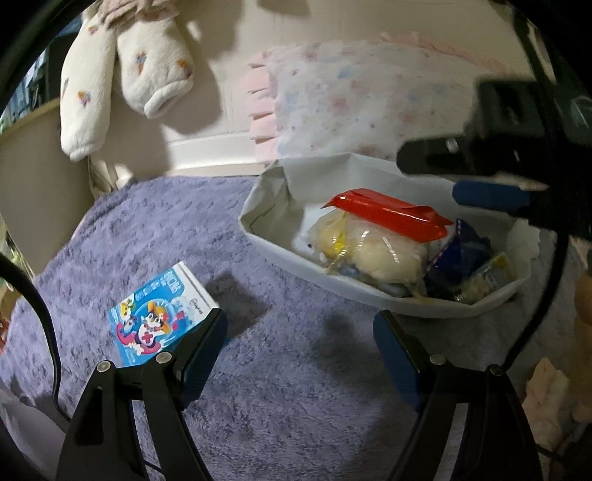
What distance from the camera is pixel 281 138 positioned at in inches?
13.34

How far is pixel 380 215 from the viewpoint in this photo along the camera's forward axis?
0.172 m

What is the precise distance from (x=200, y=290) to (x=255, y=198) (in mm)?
120

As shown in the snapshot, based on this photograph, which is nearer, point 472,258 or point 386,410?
point 386,410

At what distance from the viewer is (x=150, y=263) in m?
0.281

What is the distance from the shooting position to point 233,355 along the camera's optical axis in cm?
20.0

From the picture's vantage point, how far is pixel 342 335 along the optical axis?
213 mm

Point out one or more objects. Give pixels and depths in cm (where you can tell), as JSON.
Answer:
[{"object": "blue cartoon carton", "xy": [163, 318], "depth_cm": 16.5}, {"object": "plush toy", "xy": [148, 66]}, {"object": "white bin", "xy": [266, 240]}, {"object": "purple fleece blanket", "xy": [167, 229], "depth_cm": 32.9}, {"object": "red packet", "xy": [389, 212], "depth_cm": 16.6}, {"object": "speckled quilt", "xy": [352, 100], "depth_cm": 25.5}]

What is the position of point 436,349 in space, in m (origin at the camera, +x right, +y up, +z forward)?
(0.140, -0.100, 0.191)

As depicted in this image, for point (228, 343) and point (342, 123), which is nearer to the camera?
point (228, 343)

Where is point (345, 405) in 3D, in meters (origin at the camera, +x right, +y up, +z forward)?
(0.039, -0.132, 0.162)

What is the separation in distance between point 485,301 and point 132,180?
737 millimetres

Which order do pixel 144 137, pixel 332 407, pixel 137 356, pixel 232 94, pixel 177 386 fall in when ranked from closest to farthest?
pixel 177 386 < pixel 137 356 < pixel 332 407 < pixel 232 94 < pixel 144 137

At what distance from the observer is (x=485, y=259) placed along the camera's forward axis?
0.677 feet

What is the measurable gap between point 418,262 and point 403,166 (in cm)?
9.6

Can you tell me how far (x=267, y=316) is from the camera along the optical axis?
231 millimetres

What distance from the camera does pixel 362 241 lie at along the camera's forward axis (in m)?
0.184

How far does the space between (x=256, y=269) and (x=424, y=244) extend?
19.4cm
